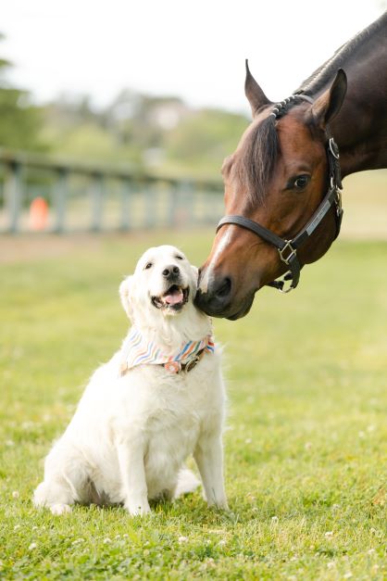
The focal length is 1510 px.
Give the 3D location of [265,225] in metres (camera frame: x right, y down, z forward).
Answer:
(0.40, -0.36, 8.35)

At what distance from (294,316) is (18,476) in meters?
23.5

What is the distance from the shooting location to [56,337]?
25.5m

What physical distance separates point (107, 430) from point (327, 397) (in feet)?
31.5

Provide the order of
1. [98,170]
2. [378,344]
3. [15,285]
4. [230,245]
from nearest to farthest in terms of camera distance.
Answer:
[230,245], [378,344], [15,285], [98,170]

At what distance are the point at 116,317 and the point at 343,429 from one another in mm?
16212

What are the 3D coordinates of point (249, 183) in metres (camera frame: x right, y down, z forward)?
(0.31, -0.59, 8.27)

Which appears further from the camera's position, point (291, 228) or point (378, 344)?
point (378, 344)

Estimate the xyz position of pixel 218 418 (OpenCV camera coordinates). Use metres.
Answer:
(0.16, 0.78, 9.23)

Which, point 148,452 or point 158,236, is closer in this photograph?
point 148,452

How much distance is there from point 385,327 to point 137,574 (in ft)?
83.9

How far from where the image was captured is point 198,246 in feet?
184

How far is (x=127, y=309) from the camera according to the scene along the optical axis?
931 centimetres

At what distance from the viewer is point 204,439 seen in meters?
9.37

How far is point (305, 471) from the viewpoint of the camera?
11.6 meters

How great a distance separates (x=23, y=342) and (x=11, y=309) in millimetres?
6322

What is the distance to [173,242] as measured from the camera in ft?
192

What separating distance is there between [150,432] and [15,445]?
4.30 meters

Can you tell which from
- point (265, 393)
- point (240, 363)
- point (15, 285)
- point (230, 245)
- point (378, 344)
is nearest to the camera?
point (230, 245)

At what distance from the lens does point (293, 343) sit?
90.5 ft

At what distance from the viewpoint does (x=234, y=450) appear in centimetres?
1281

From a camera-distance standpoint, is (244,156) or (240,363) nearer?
(244,156)

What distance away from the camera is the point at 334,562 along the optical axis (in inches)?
285
